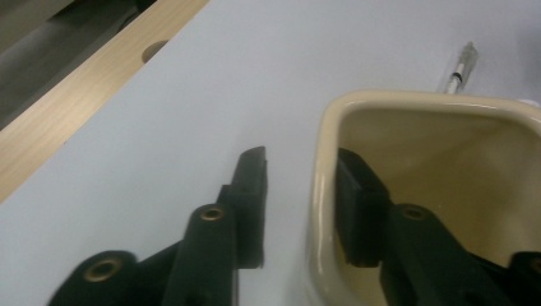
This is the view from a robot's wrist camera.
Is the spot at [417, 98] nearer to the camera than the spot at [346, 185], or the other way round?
spot at [346, 185]
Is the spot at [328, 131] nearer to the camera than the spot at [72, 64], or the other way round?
spot at [328, 131]
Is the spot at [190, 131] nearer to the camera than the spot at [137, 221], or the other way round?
spot at [137, 221]
